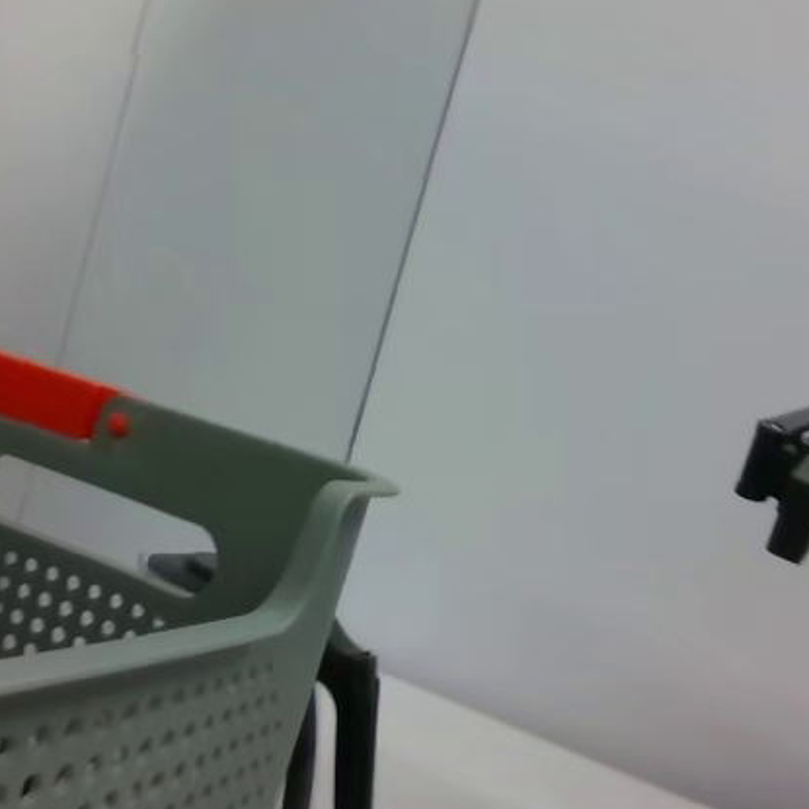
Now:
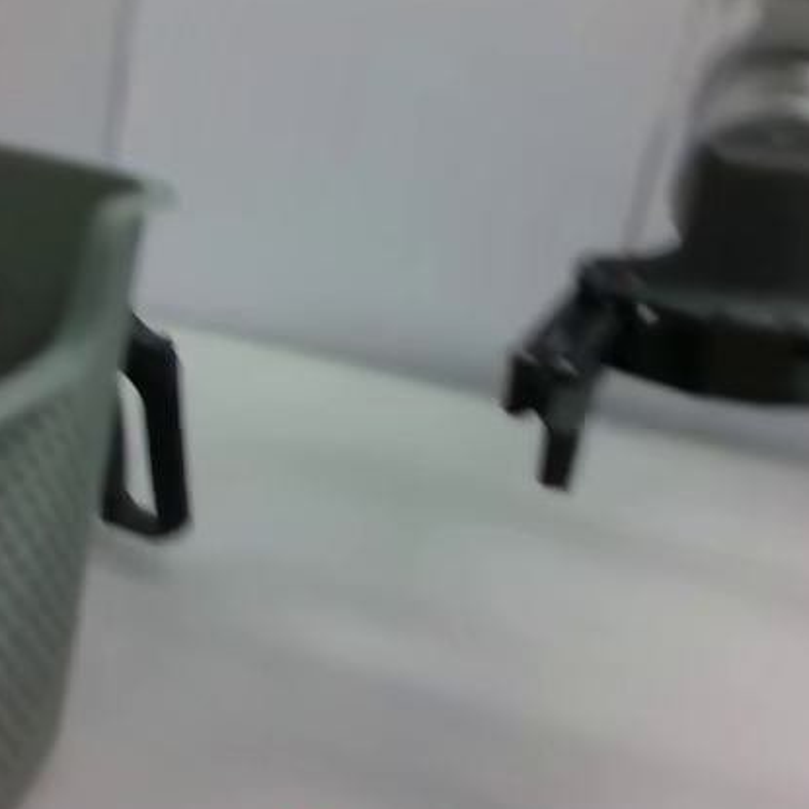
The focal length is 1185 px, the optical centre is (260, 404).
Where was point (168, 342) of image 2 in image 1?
[371, 657]
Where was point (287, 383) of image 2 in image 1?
[492, 745]
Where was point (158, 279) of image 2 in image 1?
[372, 620]
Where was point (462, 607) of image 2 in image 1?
out of view
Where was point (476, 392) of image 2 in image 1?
[701, 794]
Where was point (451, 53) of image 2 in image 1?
[692, 437]
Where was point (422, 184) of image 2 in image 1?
[653, 561]
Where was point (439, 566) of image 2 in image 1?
out of view
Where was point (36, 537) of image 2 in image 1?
[214, 798]
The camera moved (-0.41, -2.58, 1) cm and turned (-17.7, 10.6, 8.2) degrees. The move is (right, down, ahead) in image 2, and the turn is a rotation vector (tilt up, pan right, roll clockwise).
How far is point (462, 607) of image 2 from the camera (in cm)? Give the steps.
Match in image 1: out of view, so can't triangulate
Estimated depth ~ 54.6 cm
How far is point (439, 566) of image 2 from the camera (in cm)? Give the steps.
Match in image 1: out of view, so can't triangulate
Estimated depth ~ 58.3 cm
